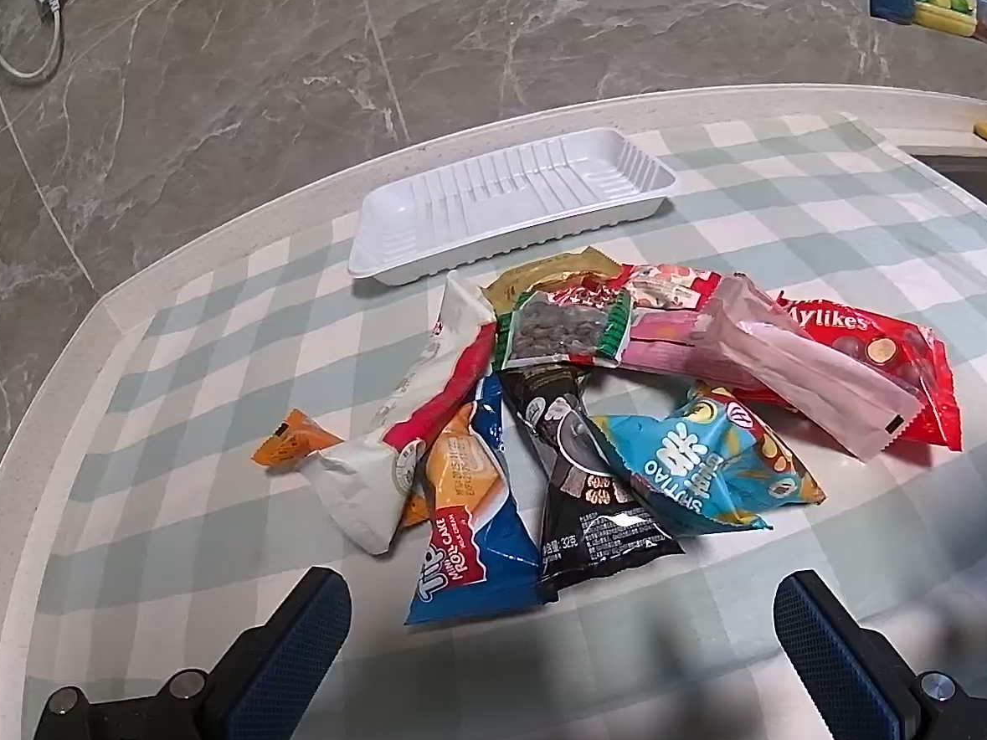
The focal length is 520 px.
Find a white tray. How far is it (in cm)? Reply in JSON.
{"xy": [444, 218], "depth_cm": 46.8}
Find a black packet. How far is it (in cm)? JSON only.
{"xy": [598, 531], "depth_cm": 18.8}
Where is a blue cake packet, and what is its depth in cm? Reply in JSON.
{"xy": [709, 467], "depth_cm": 17.2}
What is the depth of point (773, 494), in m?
0.20
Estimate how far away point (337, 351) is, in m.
0.35
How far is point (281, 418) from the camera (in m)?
0.32
